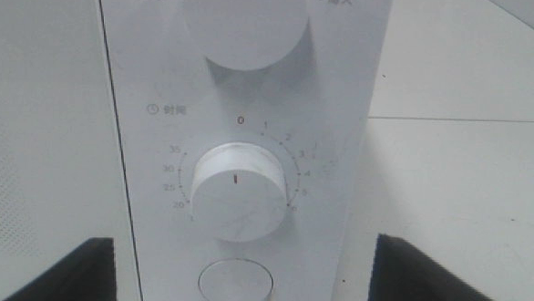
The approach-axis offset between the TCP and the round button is 0.085 m.
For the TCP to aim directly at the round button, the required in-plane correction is 0.002 m left and 0.068 m down.
